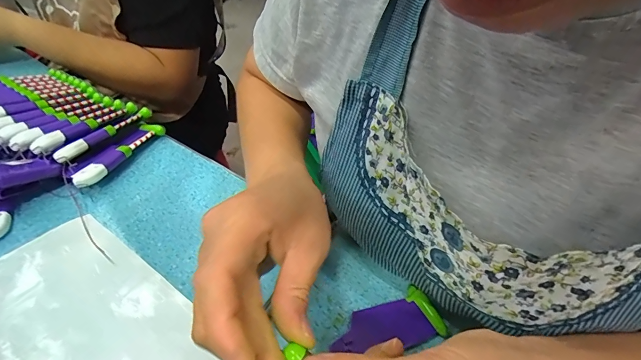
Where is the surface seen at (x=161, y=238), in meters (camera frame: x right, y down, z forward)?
(-0.142, 0.053, 0.322)

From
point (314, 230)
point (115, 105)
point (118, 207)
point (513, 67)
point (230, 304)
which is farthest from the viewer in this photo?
point (115, 105)

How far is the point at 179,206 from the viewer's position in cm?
35.8

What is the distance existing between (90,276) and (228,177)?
156 millimetres

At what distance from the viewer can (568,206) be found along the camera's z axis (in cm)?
17.8

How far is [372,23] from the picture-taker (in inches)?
8.39

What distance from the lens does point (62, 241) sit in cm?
31.2

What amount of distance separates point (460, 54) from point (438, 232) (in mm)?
96

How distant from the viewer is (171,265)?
0.300 meters

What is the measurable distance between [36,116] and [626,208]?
0.494 meters

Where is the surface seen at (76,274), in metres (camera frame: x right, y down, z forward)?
(-0.194, 0.075, 0.286)

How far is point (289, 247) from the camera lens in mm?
193

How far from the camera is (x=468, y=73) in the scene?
189 millimetres

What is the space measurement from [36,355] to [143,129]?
0.266 metres

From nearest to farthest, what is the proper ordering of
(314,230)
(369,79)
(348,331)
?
1. (314,230)
2. (369,79)
3. (348,331)

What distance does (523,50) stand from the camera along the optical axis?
16.4 centimetres

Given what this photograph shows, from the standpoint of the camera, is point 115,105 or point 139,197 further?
point 115,105

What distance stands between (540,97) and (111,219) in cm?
34.6

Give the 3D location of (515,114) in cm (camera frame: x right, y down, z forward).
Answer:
(9.6, -3.2, 17.8)

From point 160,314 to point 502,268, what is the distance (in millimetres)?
234

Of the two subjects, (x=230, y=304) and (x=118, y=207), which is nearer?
(x=230, y=304)

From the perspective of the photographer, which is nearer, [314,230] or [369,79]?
[314,230]

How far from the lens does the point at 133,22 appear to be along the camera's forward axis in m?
0.589
